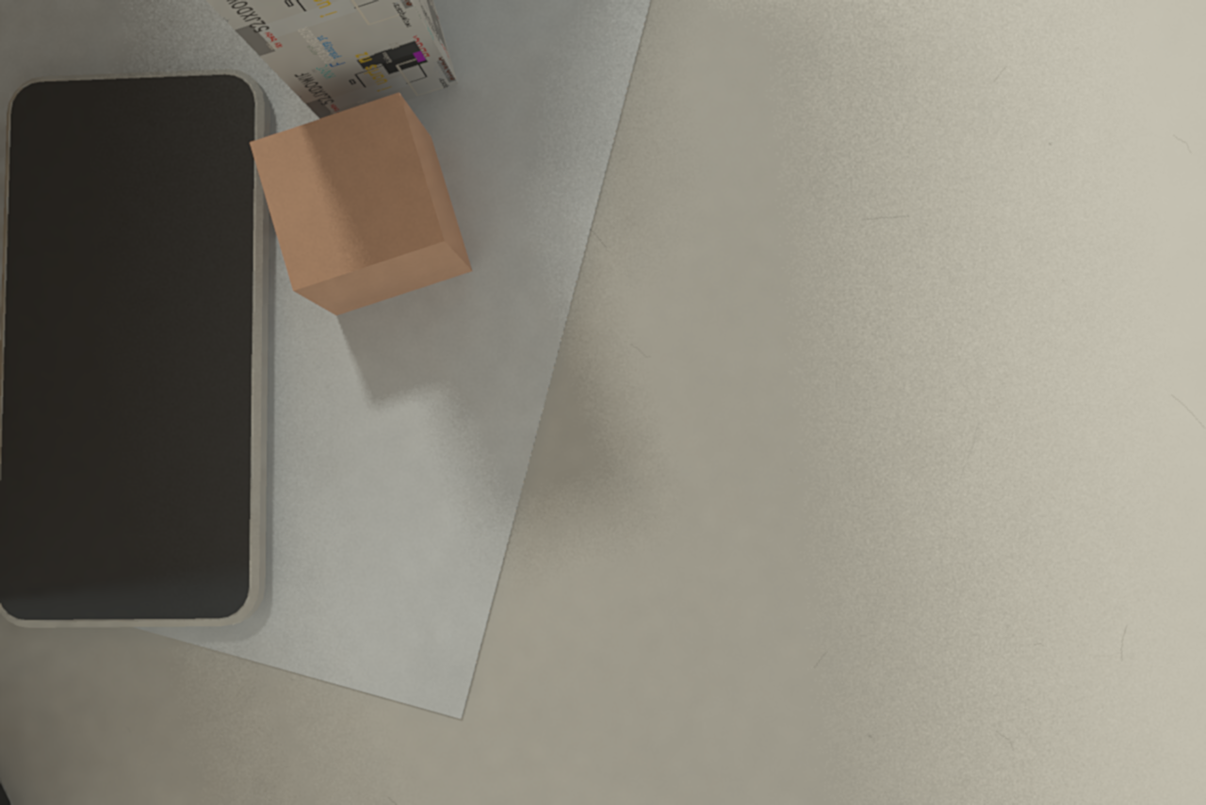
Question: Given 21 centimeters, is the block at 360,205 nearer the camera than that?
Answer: Nope

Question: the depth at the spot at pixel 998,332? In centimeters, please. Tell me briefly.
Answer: The spot at pixel 998,332 appears at a camera distance of 35.8 centimeters.

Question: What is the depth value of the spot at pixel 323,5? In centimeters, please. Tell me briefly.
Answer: In this image, the depth of the spot at pixel 323,5 is roughly 30.5 centimeters.

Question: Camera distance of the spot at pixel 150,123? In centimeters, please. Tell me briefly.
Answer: The spot at pixel 150,123 is at a depth of 37.1 centimeters.

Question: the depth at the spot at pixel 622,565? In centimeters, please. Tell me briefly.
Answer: In this image, the depth of the spot at pixel 622,565 is roughly 36.0 centimeters.

